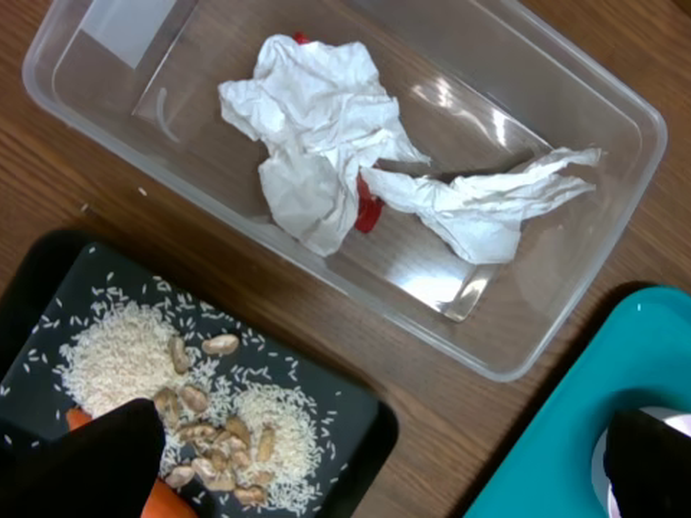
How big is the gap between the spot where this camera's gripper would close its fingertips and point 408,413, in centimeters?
28.7

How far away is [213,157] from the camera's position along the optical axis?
34.9 cm

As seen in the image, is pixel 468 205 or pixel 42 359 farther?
pixel 42 359

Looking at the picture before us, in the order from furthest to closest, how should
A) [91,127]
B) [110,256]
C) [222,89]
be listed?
[110,256]
[222,89]
[91,127]

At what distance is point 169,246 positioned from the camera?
0.351 metres

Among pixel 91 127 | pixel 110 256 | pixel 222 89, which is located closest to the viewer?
pixel 91 127

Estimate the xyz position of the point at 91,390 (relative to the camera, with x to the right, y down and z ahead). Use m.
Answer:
(-0.181, 0.094, 0.349)

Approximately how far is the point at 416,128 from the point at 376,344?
6.60 inches

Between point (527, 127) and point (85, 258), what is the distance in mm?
337

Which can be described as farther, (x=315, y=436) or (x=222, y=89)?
(x=315, y=436)

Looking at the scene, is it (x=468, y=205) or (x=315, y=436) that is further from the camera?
(x=315, y=436)

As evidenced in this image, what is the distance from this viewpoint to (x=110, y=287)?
1.140 feet

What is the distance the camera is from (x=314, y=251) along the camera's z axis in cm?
31.1

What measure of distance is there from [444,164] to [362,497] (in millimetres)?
260

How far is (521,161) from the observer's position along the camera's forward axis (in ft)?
1.156

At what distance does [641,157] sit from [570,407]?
0.212m

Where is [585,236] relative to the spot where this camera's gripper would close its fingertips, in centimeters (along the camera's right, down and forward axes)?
(14.4, -4.8, 18.8)

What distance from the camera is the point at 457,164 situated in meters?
0.353

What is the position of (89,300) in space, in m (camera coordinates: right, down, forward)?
(-0.180, 0.029, 0.348)

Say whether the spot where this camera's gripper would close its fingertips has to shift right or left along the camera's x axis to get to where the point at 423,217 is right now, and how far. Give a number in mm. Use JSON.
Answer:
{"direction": "right", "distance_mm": 50}

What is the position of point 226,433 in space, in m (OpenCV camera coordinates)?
(-0.087, 0.129, 0.353)

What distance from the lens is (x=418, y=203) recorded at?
1.036ft

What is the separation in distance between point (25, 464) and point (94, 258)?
30.9 cm

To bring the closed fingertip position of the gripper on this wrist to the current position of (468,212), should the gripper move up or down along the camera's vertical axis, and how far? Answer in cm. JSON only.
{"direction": "up", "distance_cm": 6.7}

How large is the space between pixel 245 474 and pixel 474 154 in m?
0.297

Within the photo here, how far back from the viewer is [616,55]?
0.350 meters

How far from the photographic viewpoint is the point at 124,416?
0.087m
